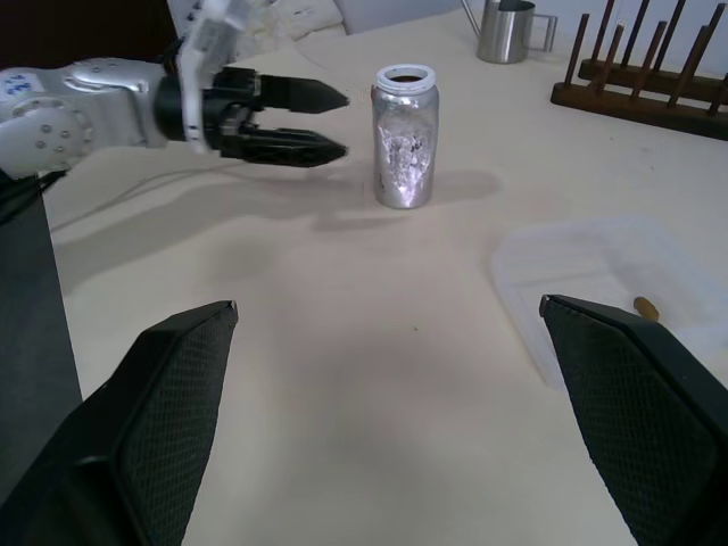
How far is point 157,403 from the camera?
0.064m

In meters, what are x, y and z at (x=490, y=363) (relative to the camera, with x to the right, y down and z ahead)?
(0.077, 0.053, 0.262)

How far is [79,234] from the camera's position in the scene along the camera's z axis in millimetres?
377

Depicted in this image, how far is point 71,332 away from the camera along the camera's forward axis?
0.994ft

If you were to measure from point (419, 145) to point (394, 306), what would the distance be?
13.3cm

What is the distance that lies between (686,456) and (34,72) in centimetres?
37.6

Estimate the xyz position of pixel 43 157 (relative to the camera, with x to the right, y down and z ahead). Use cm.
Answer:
(-20.7, -7.5, 29.4)

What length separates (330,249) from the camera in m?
0.347

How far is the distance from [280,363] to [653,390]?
0.226 meters

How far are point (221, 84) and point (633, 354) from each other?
30.7 cm

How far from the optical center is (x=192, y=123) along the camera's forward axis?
0.972 ft

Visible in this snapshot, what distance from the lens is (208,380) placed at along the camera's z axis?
0.276ft

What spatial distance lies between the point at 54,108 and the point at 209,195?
142 millimetres

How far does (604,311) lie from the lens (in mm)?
83

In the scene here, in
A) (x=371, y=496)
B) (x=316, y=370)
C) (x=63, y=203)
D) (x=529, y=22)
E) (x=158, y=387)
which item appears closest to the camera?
(x=158, y=387)

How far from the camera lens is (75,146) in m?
0.300

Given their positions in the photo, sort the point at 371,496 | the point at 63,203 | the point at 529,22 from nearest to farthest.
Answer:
the point at 371,496 < the point at 63,203 < the point at 529,22

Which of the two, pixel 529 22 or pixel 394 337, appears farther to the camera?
pixel 529 22

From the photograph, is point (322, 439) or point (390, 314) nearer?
point (322, 439)

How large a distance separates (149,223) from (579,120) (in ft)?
1.476

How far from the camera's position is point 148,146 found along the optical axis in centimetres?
33.3

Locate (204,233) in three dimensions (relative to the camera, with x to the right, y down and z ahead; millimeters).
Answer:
(-126, -31, 369)

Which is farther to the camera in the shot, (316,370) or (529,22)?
(529,22)
